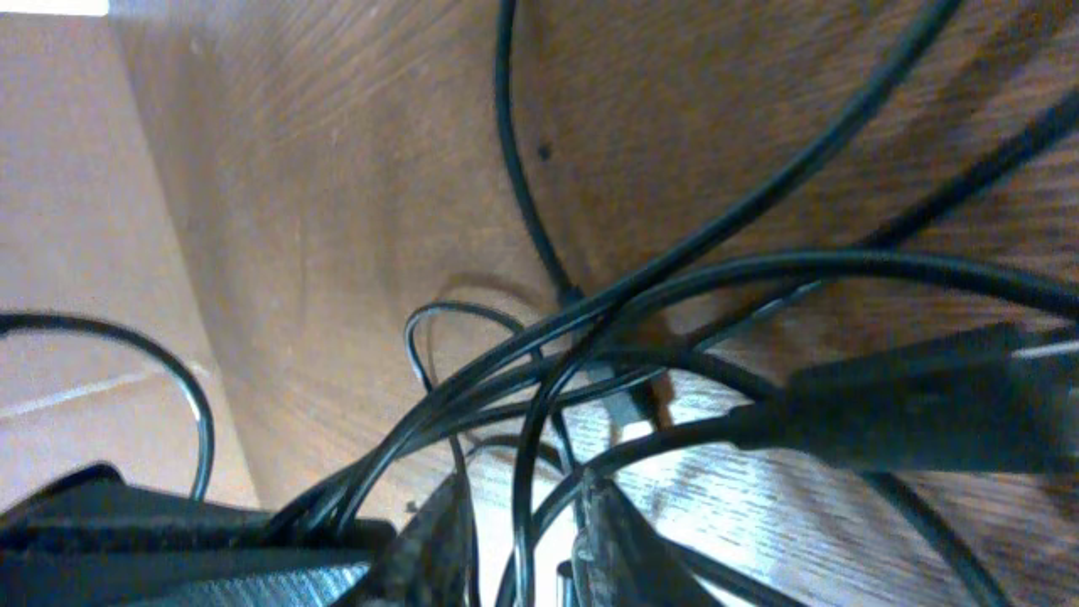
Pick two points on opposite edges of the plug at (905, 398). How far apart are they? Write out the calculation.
Physical size ≈ 1.5 cm
Edge pixels: (905, 348), (905, 469)
Size in the image = 469 − 348 = 121 px
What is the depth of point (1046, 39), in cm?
6.4
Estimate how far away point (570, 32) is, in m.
0.12
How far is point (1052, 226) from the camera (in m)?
0.07
